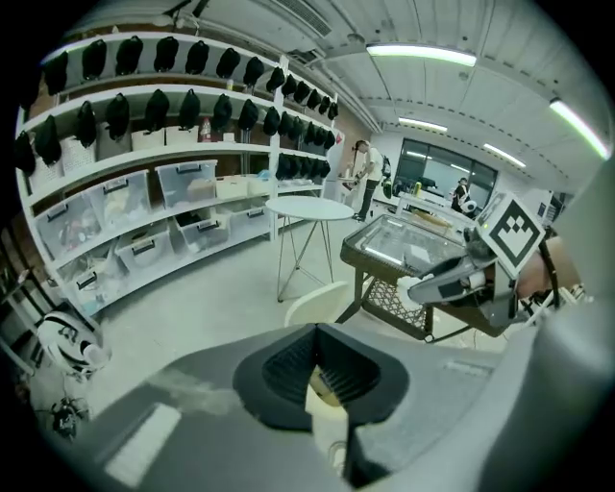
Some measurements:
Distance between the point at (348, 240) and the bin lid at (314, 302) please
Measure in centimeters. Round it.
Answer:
About 27 centimeters.
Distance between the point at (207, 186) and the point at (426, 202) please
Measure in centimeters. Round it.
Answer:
About 182 centimeters.
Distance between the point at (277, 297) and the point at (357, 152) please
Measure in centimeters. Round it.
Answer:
About 434 centimeters.
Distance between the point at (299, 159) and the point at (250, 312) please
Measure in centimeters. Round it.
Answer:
About 164 centimeters.
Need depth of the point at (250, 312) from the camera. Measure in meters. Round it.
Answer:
About 0.88 meters.
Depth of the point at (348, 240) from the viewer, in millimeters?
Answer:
About 493 millimeters.
